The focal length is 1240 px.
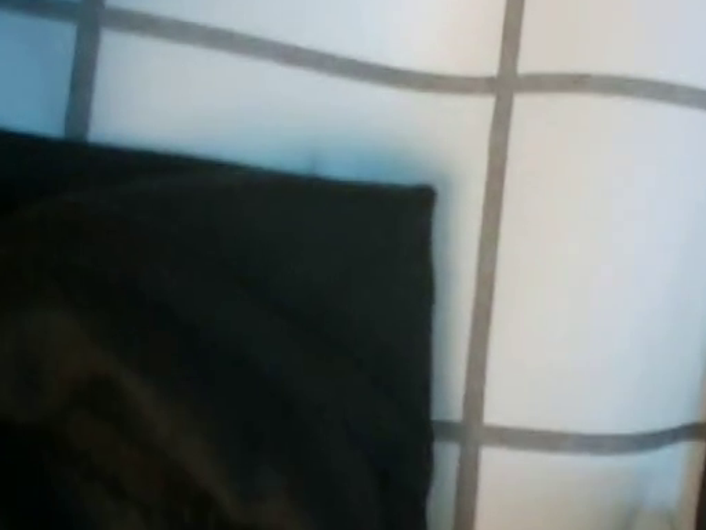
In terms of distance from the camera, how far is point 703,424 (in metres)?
0.15

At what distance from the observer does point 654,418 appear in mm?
140

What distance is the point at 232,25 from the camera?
0.414 feet

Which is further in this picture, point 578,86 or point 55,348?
point 578,86

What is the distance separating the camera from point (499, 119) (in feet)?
0.43

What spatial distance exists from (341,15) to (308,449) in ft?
0.15

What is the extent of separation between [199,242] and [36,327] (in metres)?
0.02

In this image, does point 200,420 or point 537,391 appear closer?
point 200,420

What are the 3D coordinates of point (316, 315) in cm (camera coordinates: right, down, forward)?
(-0.3, 0.5, 11.6)

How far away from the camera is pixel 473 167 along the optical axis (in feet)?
0.43

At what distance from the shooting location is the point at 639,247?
13.8 cm

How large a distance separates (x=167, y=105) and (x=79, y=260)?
28mm

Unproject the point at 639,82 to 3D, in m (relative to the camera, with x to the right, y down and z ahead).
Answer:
(0.032, -0.020, 0.136)

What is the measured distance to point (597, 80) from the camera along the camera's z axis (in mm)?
134

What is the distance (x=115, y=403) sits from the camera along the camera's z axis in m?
0.10

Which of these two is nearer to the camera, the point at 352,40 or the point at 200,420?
the point at 200,420

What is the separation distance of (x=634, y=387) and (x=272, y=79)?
0.173 ft

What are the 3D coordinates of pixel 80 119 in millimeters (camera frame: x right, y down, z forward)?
(-26, -14, 123)

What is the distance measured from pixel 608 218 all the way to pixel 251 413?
5.0 cm

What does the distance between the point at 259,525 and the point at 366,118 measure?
4.4 cm

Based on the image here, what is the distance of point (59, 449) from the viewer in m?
0.10
